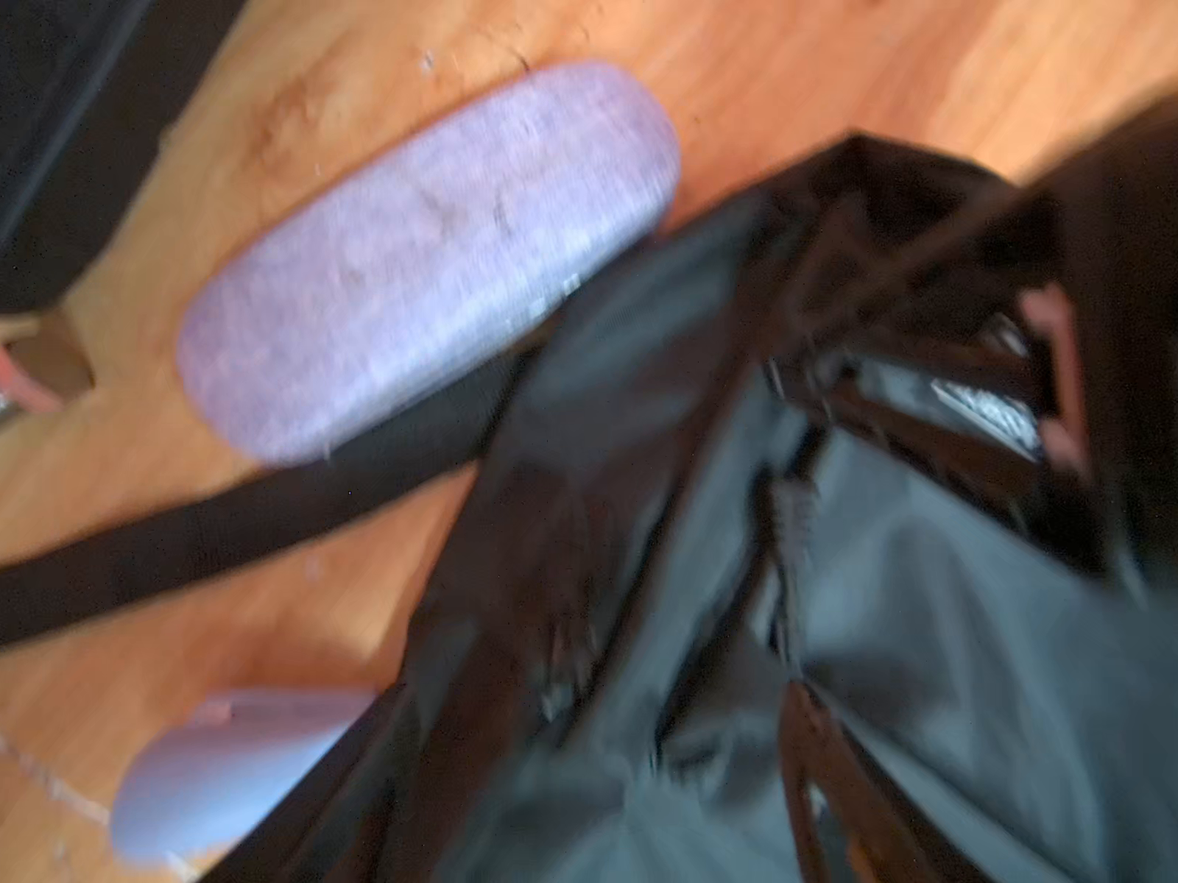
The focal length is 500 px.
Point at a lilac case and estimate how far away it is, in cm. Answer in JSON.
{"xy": [409, 274], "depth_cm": 13.8}
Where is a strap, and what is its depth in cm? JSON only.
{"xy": [194, 541], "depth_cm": 16.3}
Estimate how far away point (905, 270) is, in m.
0.096
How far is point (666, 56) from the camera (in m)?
0.187
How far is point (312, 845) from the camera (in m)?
0.065
